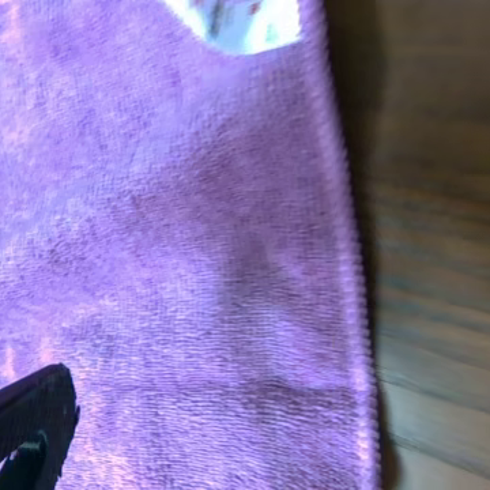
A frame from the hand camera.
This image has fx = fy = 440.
Based on this photo, does the end effector appear right of the mauve cloth seen at (105, 226)? (yes/no)
Yes
Horizontally in the photo, is the path from the small white tag to the mauve cloth seen at (105, 226) to the right or to the left?
left
To reach the small white tag in this image, which way should the mauve cloth seen at (105, 226) go vertically?
up
